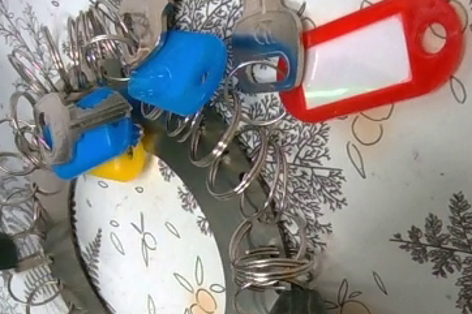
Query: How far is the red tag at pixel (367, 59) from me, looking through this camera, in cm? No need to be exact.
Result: 12
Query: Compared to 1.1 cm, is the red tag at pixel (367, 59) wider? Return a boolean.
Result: true
